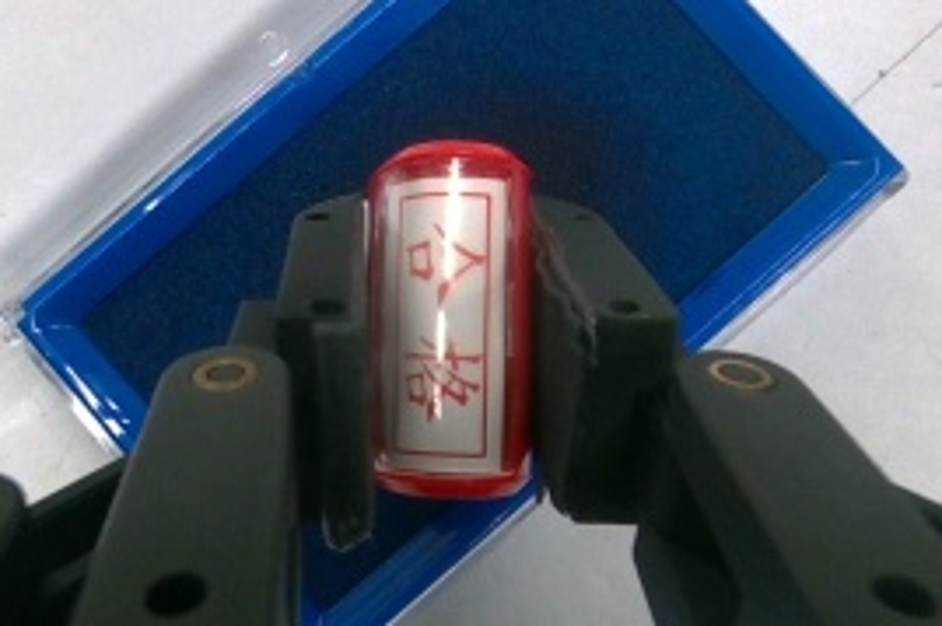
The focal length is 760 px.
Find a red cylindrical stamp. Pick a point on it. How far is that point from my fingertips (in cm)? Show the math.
Where the fingertips would meet: at (422, 303), depth ≈ 10.8 cm
Red cylindrical stamp: at (446, 190), depth ≈ 10.2 cm
Ahead = object depth - fingertip depth = 10.2 - 10.8 = -0.6 cm
Right of the fingertips ≈ 0.3 cm
Down from the fingertips ≈ -1.5 cm
Distance = √(ahead² + right² + down²) = √((-0.6)² + 0.3² + (-1.5)²) = 1.6 cm
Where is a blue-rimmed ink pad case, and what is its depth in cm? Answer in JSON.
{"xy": [562, 43], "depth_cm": 13.2}
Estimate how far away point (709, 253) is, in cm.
12.9
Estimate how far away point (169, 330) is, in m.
0.13
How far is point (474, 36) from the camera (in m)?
0.13
